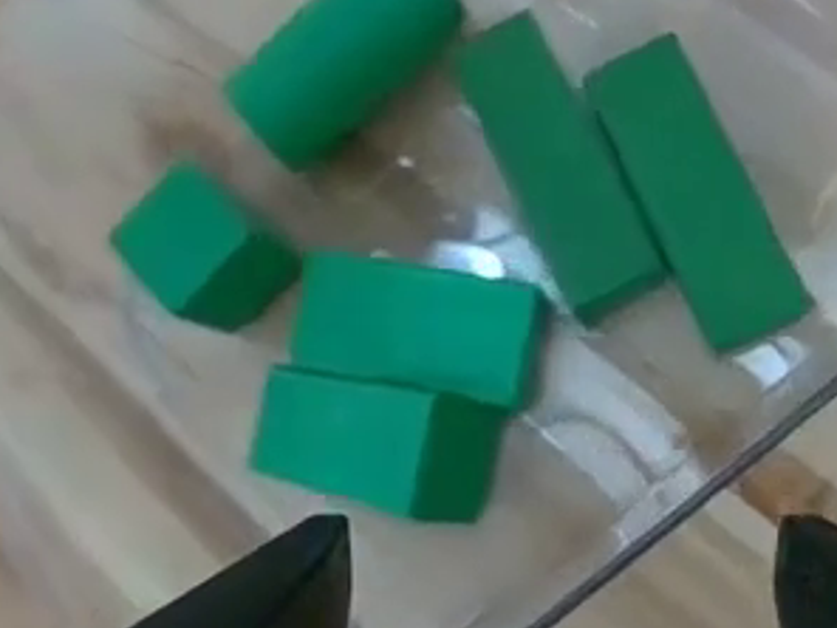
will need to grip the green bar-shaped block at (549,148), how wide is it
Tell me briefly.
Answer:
The green bar-shaped block at (549,148): about 0.024 m.
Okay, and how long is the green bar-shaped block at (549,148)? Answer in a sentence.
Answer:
It's 0.077 m long.
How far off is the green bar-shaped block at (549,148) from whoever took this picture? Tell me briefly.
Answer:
About 0.223 m.
